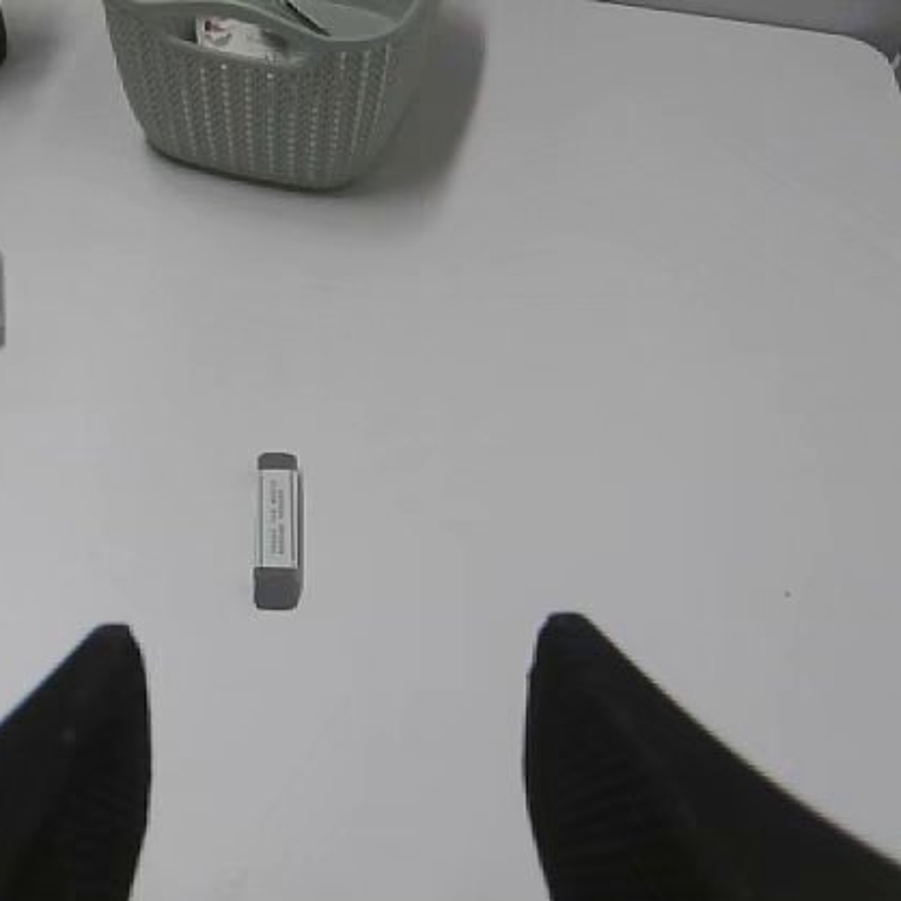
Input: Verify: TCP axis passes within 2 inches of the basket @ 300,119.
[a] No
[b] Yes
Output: b
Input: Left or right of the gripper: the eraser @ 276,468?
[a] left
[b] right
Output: a
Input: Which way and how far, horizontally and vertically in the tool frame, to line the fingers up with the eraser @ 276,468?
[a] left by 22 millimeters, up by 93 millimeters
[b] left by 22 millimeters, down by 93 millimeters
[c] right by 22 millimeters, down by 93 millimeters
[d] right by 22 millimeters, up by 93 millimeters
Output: b
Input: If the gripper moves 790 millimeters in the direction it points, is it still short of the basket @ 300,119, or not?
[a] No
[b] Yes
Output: a
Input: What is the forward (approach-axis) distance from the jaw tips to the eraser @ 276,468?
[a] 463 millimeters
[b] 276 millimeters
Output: b
